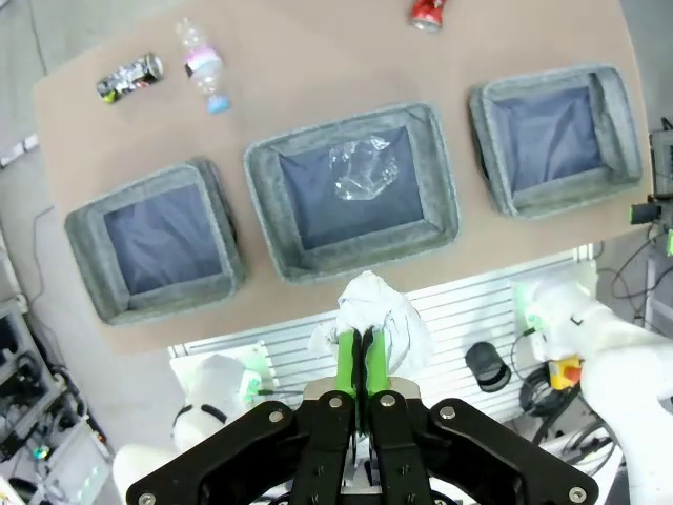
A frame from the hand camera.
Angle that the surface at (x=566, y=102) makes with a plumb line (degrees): 88
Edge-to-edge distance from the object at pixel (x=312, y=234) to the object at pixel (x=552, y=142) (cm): 6.2
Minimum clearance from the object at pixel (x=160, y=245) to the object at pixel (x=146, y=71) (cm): 14.2
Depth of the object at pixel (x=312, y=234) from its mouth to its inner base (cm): 7.1
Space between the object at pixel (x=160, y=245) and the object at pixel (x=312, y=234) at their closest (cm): 5.0
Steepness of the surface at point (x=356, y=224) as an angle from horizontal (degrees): 2
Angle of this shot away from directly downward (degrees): 16
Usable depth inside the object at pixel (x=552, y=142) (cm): 7.1
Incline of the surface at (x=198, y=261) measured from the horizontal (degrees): 1
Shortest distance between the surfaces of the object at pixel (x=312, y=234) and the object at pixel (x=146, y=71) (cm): 20.5
